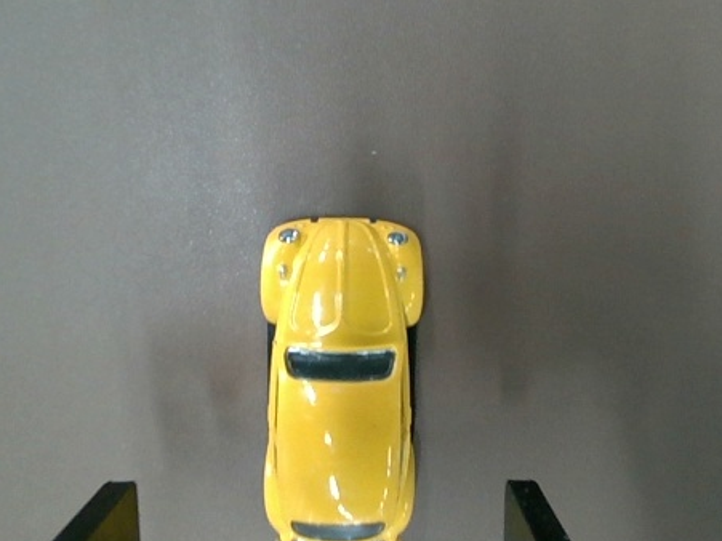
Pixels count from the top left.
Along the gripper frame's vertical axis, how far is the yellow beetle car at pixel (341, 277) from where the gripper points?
Up 57 millimeters.
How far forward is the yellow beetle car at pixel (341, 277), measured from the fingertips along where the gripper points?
12 millimeters.
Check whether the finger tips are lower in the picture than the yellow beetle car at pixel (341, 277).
Yes.
